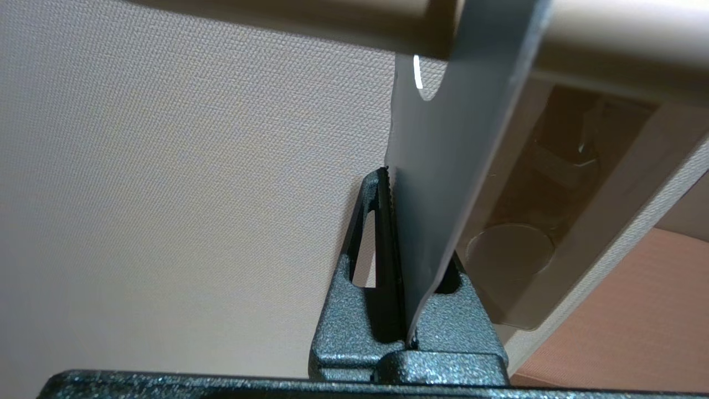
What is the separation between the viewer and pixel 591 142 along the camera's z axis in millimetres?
120

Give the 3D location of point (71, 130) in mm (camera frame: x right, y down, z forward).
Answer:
(-141, -35, 176)

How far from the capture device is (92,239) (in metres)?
0.23

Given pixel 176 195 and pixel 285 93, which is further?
pixel 176 195

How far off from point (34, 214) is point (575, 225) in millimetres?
302

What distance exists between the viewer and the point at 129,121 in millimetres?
167

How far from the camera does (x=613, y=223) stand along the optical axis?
138 millimetres

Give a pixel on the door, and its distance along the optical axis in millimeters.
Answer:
(166, 193), 193 millimeters

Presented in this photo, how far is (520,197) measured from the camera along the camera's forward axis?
5.38 inches

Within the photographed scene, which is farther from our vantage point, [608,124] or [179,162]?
[179,162]

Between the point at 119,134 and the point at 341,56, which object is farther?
the point at 119,134

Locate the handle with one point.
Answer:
(610, 27)

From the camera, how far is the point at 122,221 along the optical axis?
215 mm

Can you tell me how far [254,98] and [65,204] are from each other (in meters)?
0.15

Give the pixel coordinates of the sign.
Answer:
(443,183)

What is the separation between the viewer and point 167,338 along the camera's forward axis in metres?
0.30

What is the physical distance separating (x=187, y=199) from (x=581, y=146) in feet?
0.60

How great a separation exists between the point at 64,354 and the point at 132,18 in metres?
0.39

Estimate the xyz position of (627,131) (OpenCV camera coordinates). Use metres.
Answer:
(0.089, -0.023, 0.116)

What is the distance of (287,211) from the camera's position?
0.19 metres
